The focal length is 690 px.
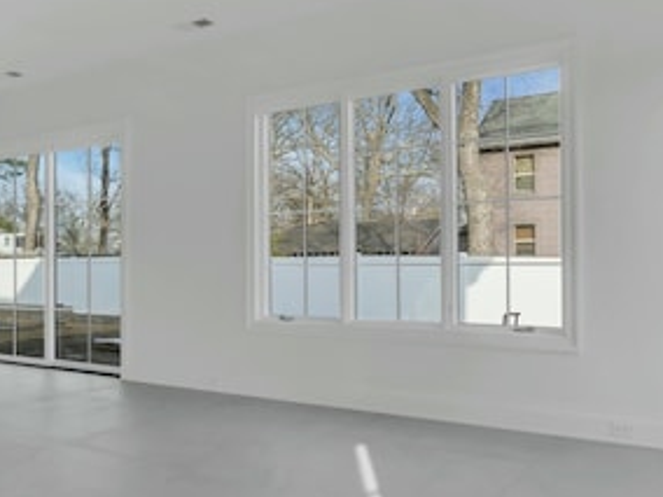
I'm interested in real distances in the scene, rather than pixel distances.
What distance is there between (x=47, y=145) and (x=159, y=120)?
1.56 meters

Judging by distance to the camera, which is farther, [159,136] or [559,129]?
[159,136]

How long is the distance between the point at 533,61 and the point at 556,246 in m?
1.17

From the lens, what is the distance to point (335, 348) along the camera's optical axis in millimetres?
5215

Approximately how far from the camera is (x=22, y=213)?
714 cm

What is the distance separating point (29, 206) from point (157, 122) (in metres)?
2.07

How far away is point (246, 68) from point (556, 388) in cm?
333

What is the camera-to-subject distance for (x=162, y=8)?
5.04 meters

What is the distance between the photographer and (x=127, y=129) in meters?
6.25

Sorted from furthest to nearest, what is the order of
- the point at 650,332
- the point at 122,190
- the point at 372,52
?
the point at 122,190
the point at 372,52
the point at 650,332

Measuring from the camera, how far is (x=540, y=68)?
468 cm

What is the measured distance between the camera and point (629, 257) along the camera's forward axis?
171 inches

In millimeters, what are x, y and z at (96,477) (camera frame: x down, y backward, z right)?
(1133, -3268, -1167)

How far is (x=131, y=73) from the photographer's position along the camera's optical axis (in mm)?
6266

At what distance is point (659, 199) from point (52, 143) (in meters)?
5.37

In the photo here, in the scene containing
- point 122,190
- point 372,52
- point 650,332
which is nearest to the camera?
point 650,332

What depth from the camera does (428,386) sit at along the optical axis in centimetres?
485

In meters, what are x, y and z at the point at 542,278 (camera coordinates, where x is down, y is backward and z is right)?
(0.19, -4.64, 1.29)

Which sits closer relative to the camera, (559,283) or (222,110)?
(559,283)

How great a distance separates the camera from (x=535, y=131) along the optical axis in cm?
468

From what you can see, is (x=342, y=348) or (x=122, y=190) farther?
(x=122, y=190)

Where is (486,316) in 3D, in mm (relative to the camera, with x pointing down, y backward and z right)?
(449, -4776, 981)

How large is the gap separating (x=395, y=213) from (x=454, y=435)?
1590 millimetres
